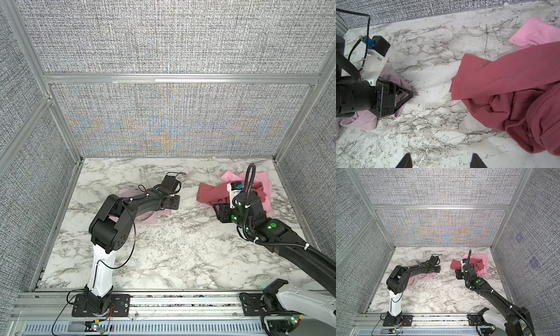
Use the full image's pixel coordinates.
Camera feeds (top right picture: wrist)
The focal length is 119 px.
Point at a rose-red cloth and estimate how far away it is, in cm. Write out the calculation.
Pixel: (534, 86)
Edges: (533, 46), (533, 153)
Apparent size = 153 − 46 = 107 px
Actual size ≈ 18.4 cm
Distance = focal length × actual size ÷ apparent size = 119 × 18.4 ÷ 107 = 20.5 cm
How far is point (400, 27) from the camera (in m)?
0.505
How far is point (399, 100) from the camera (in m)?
0.304
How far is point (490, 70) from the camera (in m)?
0.260
